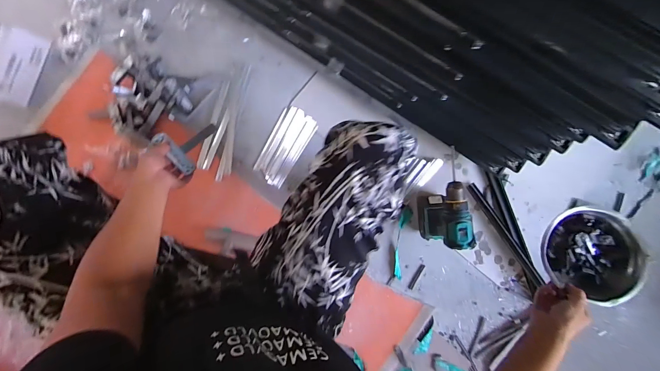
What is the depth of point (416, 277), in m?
0.863
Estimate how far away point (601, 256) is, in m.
0.535
